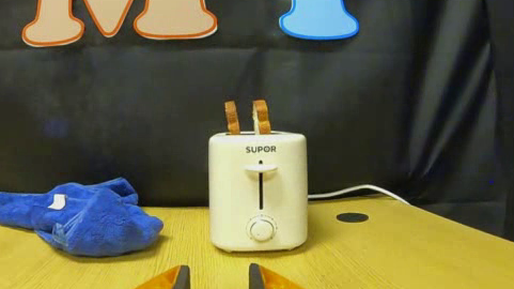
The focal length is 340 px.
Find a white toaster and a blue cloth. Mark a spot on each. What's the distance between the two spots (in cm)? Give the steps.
White toaster: at (258, 162), depth ~ 42.3 cm
Blue cloth: at (100, 226), depth ~ 40.5 cm
Difference across the image ~ 22.4 cm
Depth difference = 42.3 - 40.5 = 1.8 cm
Straight-line distance = sqrt(difference across the image**2 + depth difference**2) = sqrt(22.4**2 + 1.8**2) = 22.5 cm
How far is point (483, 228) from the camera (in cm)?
52.8
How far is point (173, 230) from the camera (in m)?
0.542
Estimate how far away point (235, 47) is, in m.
0.649
